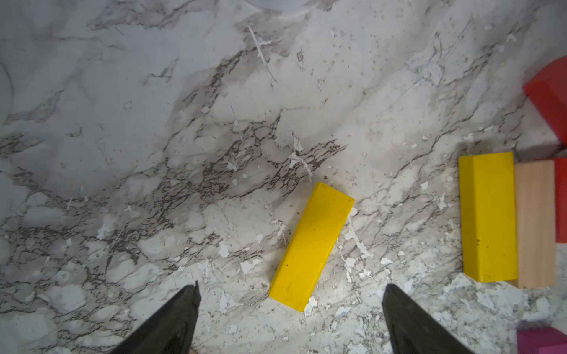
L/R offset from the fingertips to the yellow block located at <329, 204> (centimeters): right by 3.2
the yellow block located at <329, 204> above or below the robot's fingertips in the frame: above
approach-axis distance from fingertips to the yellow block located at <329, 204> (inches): 2.4
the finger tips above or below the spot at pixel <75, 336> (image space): above
